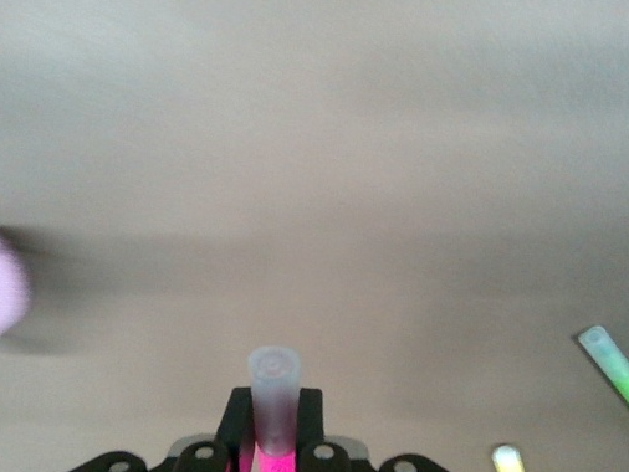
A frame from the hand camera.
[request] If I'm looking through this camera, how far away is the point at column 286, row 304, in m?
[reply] Estimated at 0.297 m.
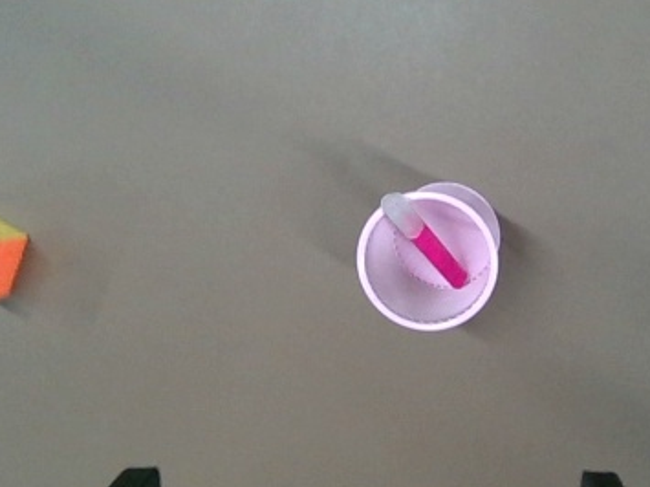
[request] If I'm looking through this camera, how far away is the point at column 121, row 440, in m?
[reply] Estimated at 0.648 m.
